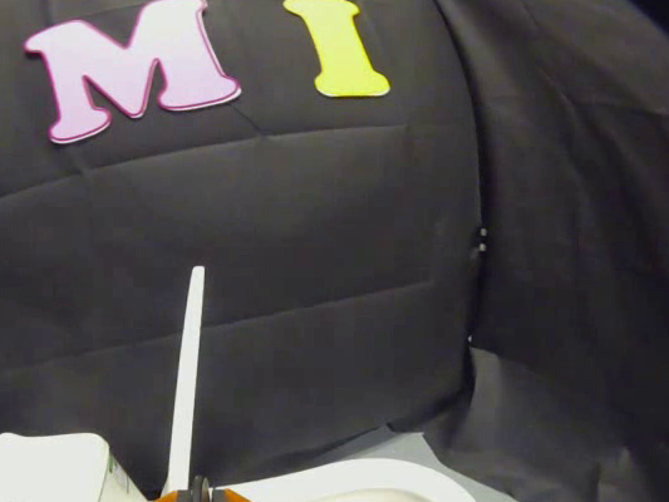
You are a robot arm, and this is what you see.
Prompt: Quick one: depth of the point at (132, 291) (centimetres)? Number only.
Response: 72.3

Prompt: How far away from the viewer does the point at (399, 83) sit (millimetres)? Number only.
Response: 846

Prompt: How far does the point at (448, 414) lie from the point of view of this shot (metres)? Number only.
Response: 1.267

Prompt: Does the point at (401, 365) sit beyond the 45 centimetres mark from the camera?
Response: Yes

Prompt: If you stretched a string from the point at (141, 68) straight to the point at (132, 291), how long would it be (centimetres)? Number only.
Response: 51.8

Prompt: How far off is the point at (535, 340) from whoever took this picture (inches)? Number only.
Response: 36.8

